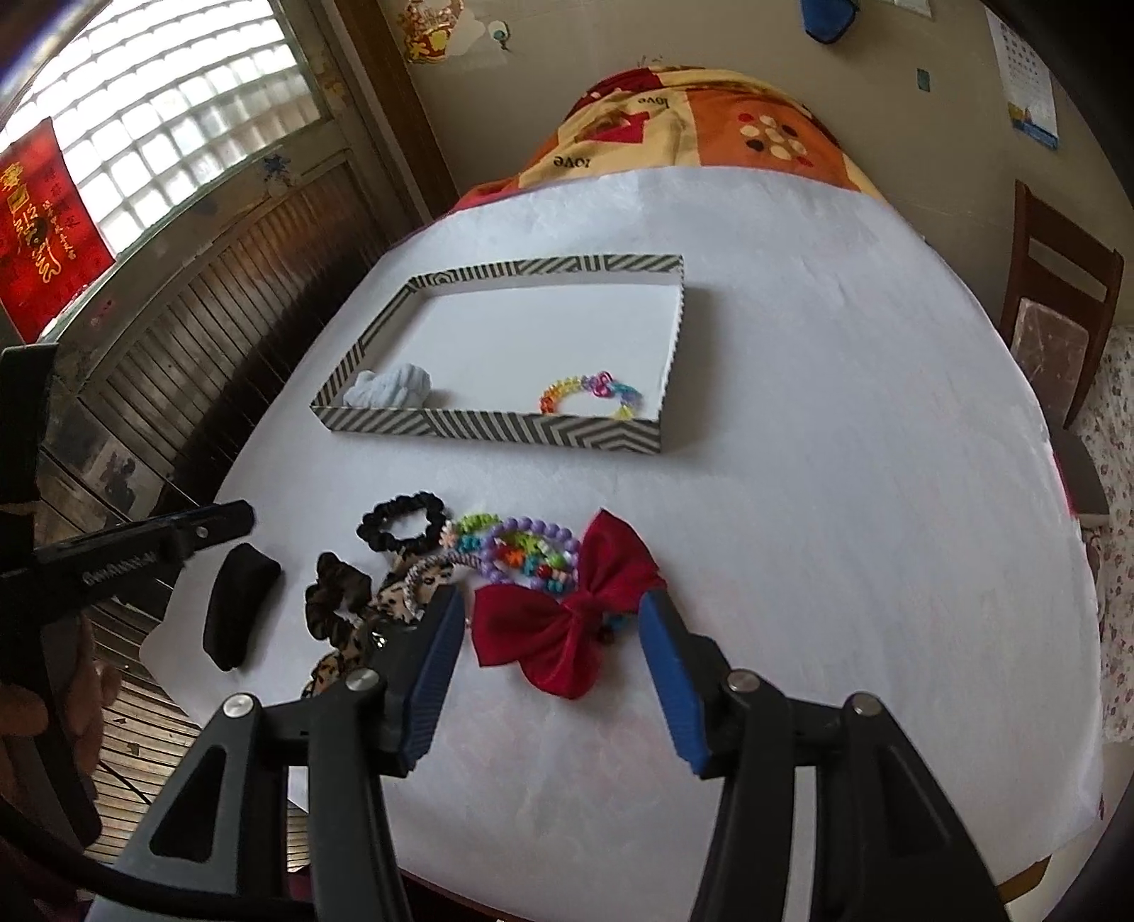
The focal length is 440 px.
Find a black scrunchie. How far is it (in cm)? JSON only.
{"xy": [399, 507], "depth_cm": 31.3}
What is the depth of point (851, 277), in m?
0.35
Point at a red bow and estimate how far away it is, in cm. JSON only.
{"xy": [517, 622], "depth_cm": 22.7}
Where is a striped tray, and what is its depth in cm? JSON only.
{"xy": [565, 430], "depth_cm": 29.5}
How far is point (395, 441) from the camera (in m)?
0.36
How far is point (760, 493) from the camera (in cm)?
25.8
